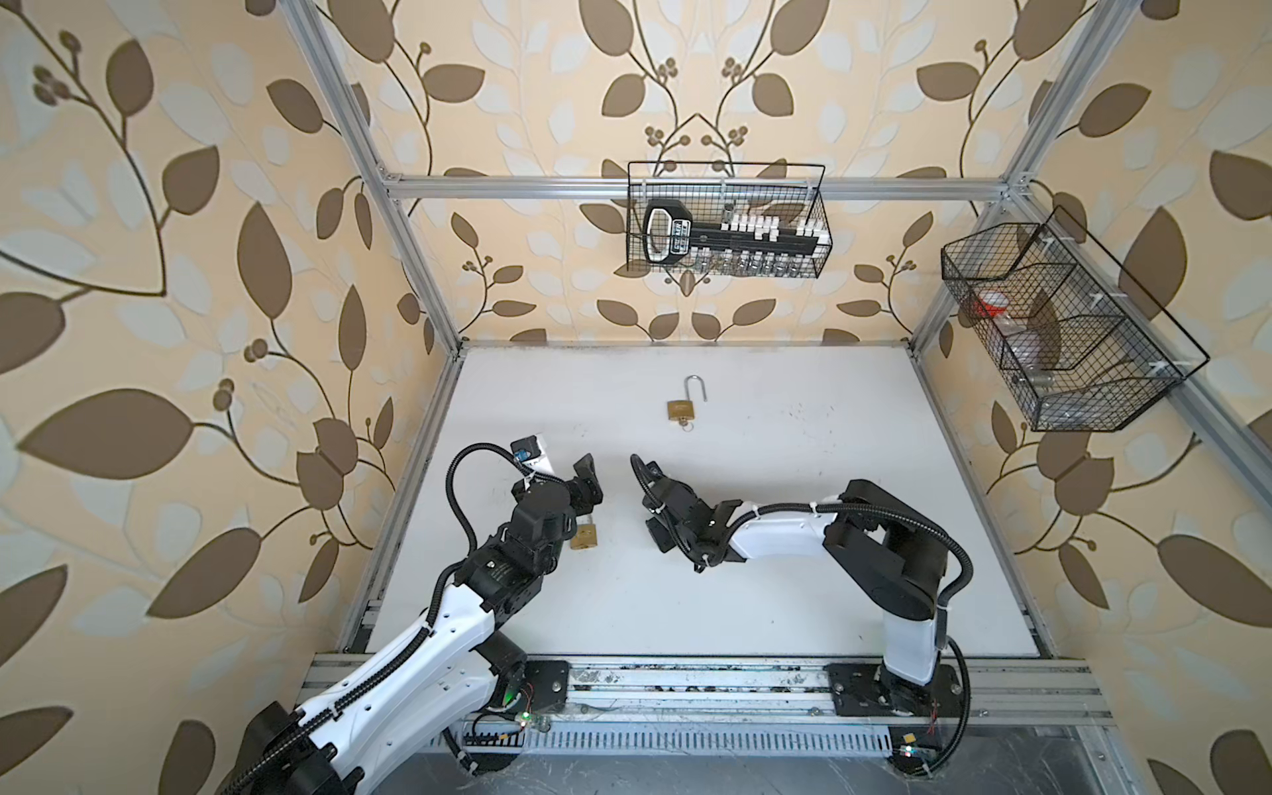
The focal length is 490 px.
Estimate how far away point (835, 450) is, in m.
1.035
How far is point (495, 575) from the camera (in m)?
0.569
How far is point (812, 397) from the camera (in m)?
1.119
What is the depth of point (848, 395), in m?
1.124
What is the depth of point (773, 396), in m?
1.118
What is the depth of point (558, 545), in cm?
63.9
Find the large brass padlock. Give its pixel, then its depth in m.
(678, 408), 1.084 m
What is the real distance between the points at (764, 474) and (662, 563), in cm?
29.0
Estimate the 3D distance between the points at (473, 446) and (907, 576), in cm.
56.0
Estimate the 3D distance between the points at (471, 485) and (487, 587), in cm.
16.8
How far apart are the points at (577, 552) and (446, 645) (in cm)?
39.8
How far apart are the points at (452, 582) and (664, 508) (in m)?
0.291
